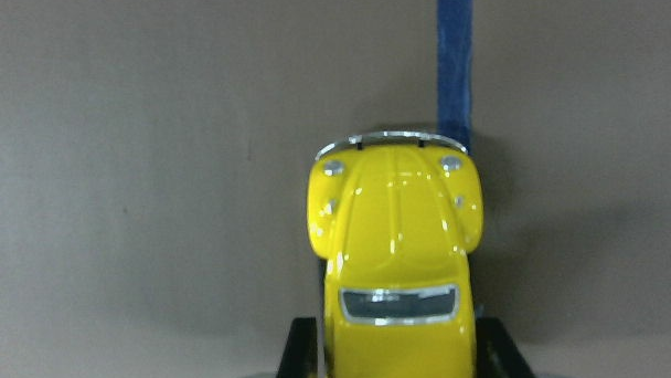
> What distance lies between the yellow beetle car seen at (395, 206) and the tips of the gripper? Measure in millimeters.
Approximately 53 mm.
